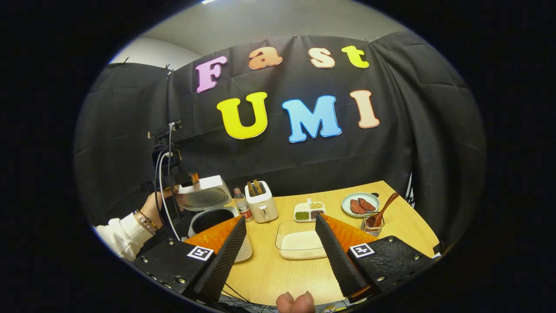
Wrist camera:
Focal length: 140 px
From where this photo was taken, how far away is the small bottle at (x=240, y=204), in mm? 614 millimetres.
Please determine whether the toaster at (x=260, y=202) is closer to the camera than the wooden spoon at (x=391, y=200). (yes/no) No.
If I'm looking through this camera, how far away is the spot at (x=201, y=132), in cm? 81.7 centimetres.
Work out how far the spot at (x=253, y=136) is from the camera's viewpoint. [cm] 84.7 centimetres.
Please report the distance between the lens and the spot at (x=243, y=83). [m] 0.755 metres.
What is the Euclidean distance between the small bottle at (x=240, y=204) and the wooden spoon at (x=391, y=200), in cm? 64.5 centimetres.
